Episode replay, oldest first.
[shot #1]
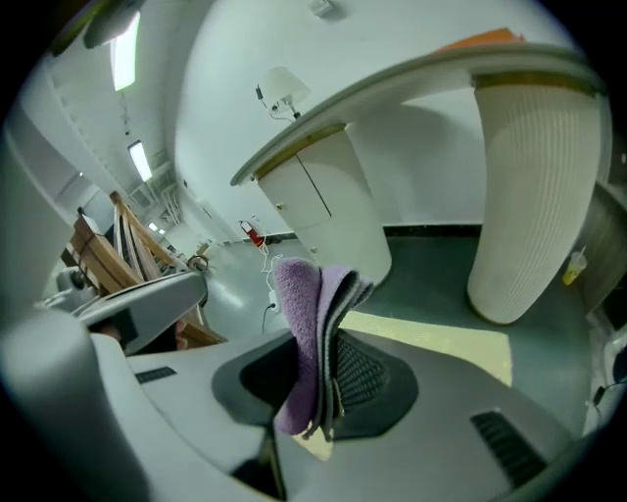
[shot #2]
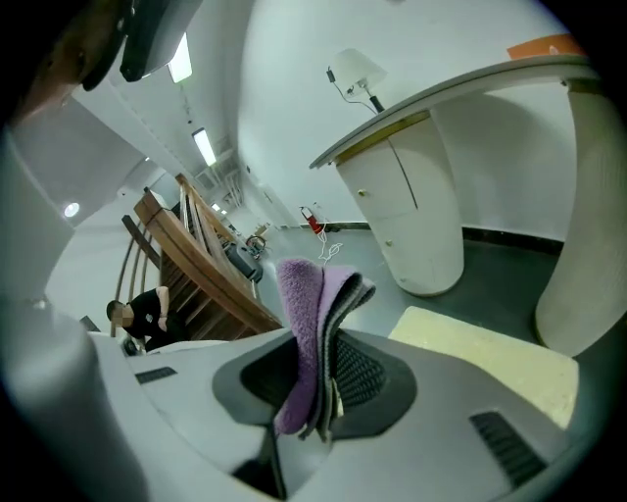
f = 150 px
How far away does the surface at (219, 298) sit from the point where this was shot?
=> 33.0 inches.
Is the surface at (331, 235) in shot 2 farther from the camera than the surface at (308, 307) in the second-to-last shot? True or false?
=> True.
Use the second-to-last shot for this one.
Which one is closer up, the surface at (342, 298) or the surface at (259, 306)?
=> The surface at (342, 298).
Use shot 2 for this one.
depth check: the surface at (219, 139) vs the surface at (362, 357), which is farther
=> The surface at (219, 139).
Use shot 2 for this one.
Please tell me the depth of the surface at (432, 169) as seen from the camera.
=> 12.5 inches.
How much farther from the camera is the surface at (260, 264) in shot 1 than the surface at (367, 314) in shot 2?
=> 37.1 inches.
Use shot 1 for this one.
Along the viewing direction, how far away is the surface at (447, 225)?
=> 26.0 inches.
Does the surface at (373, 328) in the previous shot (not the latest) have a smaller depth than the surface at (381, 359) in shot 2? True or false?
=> False.
